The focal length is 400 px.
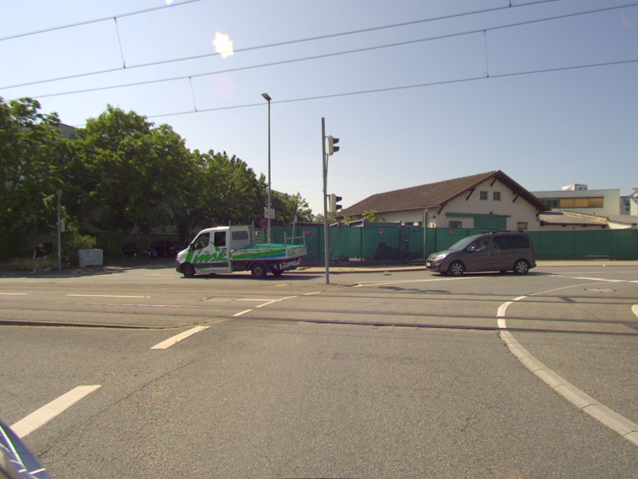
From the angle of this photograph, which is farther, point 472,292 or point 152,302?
point 472,292

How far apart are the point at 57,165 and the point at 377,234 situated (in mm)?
25811

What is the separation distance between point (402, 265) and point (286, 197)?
148ft

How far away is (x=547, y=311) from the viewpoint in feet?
26.2

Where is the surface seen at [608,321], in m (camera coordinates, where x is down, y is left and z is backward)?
(1.42, -5.14, -7.05)

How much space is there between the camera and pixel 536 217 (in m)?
39.3

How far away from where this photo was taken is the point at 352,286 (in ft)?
43.0

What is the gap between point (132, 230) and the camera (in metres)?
32.3

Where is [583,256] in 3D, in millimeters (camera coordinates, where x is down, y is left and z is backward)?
(1042, -16426, -24652)

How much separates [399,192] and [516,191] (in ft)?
47.0

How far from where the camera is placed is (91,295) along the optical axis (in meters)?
11.8

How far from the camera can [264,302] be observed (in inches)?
383

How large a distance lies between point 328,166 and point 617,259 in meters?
21.4

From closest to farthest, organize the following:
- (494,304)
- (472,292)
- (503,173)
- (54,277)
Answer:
(494,304) → (472,292) → (54,277) → (503,173)

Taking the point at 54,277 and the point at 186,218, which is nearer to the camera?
the point at 54,277

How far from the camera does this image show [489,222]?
3668 cm

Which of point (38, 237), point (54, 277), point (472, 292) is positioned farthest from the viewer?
point (38, 237)

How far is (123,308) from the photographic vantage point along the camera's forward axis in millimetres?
9427

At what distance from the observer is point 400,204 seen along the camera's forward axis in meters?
41.1

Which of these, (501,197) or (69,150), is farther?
(501,197)

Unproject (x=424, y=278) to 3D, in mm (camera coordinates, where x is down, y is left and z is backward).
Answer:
(1560, -4286, -16219)

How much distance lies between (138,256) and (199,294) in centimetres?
2228

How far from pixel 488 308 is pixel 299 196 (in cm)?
6735
